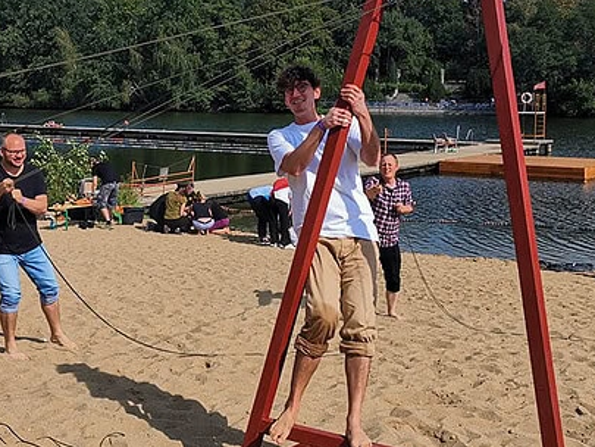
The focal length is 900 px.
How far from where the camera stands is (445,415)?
566 cm

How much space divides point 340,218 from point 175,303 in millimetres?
5116

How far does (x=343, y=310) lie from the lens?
4.50 m

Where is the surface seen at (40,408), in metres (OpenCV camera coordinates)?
(-1.60, 1.15, 5.53)

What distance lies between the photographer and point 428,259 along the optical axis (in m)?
14.3

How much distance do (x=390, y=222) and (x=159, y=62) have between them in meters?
66.6

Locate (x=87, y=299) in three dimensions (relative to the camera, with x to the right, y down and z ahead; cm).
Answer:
(-223, 80, 946)

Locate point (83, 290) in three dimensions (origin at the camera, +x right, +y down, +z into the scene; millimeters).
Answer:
(-2407, 750, 10013)

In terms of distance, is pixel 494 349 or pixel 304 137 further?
pixel 494 349

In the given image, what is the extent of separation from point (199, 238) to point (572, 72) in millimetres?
63845

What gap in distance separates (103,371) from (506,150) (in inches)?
147

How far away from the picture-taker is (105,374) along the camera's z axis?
6.40 meters

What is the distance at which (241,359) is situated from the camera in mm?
6982

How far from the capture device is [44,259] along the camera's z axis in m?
6.94

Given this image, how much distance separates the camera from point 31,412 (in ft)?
17.8

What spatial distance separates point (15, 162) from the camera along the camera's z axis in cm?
654

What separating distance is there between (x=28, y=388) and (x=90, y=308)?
2.83m

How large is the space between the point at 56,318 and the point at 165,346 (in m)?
0.91

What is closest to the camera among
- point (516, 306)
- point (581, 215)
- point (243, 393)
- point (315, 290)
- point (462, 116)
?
point (315, 290)

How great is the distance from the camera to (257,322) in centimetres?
839

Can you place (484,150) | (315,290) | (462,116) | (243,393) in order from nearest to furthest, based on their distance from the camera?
(315,290) < (243,393) < (484,150) < (462,116)

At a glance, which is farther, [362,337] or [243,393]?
[243,393]

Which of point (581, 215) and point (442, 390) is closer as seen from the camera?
point (442, 390)
